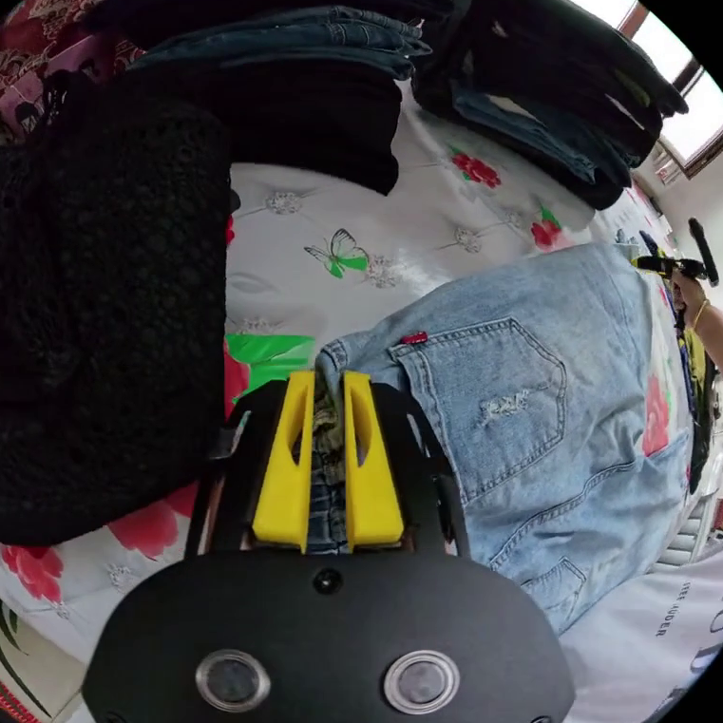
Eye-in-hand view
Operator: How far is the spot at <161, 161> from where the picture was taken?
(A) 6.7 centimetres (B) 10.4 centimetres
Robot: B
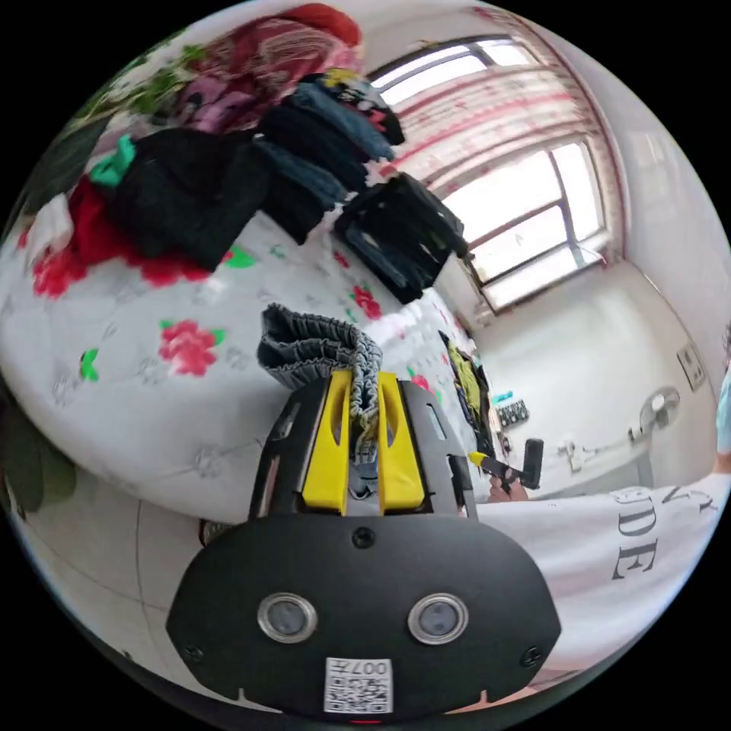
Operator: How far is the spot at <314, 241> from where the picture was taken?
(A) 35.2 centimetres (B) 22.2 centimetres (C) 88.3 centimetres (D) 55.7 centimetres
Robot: D
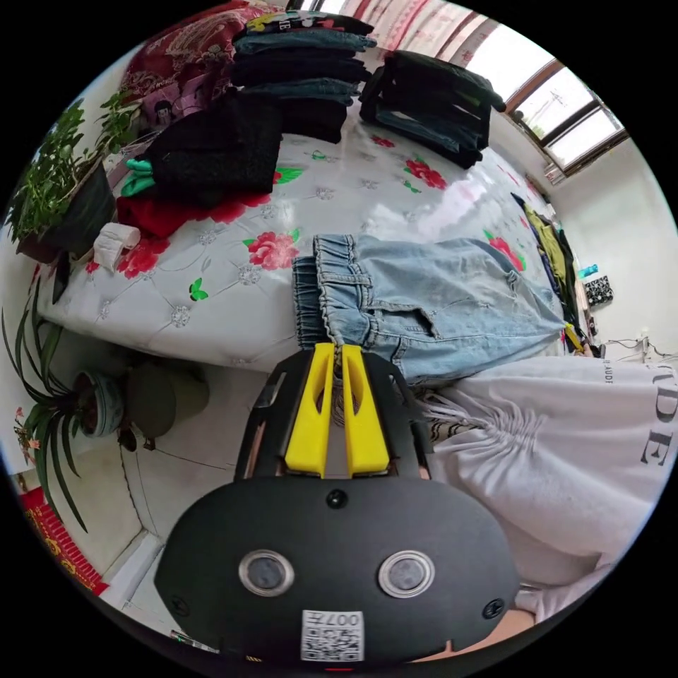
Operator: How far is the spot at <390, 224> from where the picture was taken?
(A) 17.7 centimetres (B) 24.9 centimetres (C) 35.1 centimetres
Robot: C
